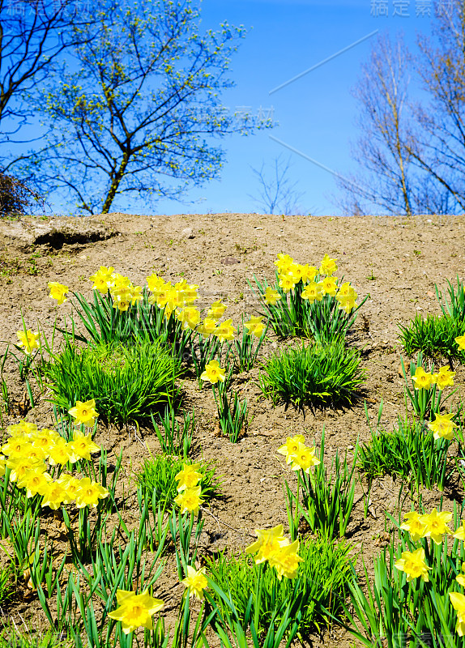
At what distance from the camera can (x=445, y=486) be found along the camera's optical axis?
8.06 feet

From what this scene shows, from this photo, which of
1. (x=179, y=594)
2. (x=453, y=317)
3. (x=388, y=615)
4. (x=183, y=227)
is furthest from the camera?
(x=183, y=227)

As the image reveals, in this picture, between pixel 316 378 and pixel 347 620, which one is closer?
pixel 347 620

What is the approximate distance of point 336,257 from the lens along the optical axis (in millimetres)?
4730

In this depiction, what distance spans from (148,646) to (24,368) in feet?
7.12

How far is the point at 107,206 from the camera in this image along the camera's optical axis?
1217 cm

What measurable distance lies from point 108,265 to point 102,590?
343 centimetres

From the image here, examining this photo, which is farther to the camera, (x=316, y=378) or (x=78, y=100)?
(x=78, y=100)

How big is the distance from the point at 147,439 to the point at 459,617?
1.83m

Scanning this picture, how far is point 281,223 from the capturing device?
566 centimetres

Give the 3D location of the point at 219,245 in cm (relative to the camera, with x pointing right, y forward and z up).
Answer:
(-13, 495, 82)

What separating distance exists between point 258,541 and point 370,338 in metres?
2.32

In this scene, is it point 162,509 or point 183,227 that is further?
point 183,227

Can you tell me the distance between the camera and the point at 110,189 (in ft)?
40.2

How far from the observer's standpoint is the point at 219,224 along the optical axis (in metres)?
5.55

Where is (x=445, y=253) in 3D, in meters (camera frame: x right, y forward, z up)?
(2.22, 4.95, 0.74)

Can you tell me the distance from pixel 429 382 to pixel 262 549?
145 centimetres

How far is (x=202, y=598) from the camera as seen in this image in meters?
1.80

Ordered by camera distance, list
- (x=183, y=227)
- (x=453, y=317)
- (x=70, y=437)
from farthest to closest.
(x=183, y=227)
(x=453, y=317)
(x=70, y=437)

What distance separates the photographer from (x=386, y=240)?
5207 mm

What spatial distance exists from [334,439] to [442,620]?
1277 mm

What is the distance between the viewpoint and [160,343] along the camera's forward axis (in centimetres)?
328

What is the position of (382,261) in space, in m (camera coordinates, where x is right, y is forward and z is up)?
(1.49, 4.70, 0.62)
